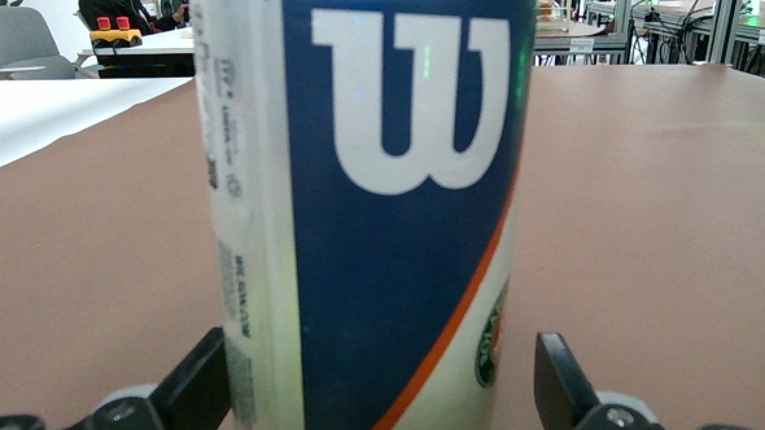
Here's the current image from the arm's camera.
In the tool frame, the can at (376, 178)'s up/down displacement from the approach line is 6.7 cm up.
The depth of the can at (376, 178) is 9.2 cm.
